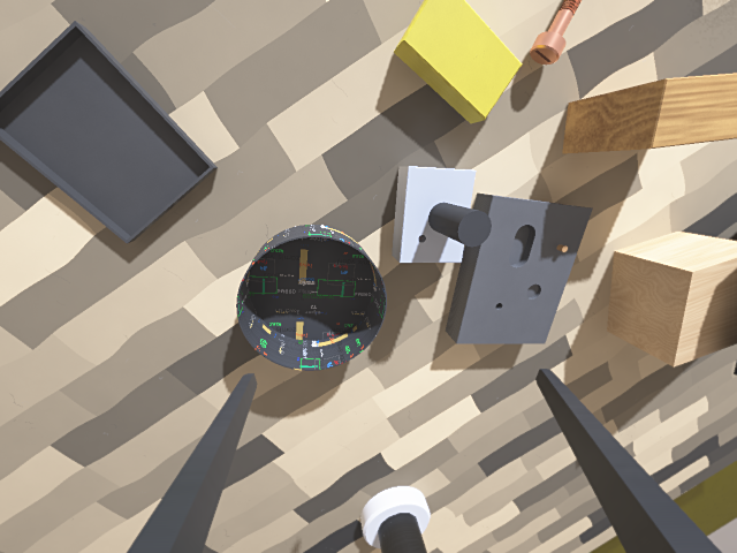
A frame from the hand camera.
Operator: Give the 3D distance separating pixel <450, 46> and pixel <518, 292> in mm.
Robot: about 212 millimetres
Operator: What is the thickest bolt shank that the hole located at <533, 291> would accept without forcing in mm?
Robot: about 16 millimetres
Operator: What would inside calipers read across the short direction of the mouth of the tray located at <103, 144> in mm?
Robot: about 83 millimetres
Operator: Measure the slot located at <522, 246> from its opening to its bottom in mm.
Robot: about 8 millimetres
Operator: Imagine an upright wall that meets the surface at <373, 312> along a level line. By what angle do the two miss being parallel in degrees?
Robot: about 0 deg
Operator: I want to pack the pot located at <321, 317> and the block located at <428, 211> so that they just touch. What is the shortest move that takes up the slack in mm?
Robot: about 21 millimetres
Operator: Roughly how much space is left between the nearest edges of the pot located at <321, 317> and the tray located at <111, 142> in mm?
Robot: about 64 millimetres
